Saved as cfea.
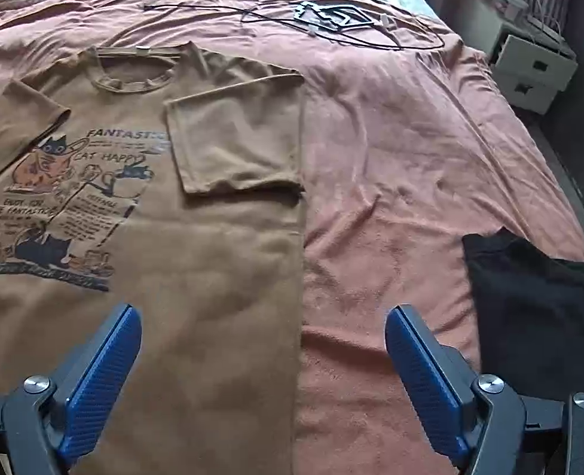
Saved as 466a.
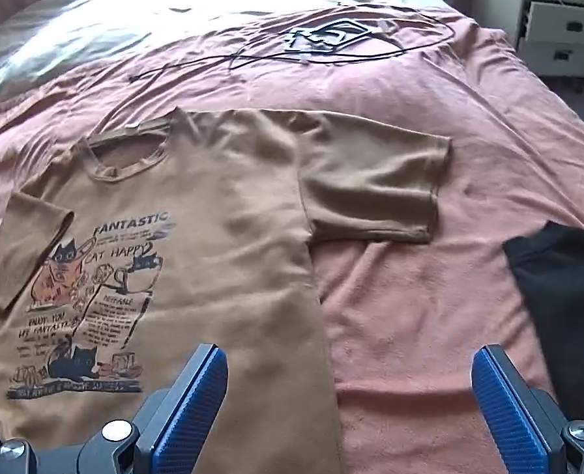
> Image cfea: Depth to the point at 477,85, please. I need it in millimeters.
646 millimetres
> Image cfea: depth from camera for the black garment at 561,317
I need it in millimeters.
342 millimetres
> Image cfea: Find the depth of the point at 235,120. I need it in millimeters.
468 millimetres
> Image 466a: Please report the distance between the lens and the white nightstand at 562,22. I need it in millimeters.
1104 millimetres
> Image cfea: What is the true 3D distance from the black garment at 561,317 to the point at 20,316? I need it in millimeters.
560 millimetres
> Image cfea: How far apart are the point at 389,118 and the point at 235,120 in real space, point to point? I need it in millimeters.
217 millimetres
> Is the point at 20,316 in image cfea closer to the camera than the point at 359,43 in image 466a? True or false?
true
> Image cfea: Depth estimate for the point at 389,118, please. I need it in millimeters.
509 millimetres
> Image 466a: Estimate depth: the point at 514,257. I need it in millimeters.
390 millimetres
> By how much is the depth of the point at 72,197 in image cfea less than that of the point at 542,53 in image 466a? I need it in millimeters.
829 millimetres
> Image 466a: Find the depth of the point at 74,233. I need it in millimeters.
538 millimetres
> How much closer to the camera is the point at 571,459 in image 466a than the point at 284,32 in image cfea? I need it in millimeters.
558 millimetres
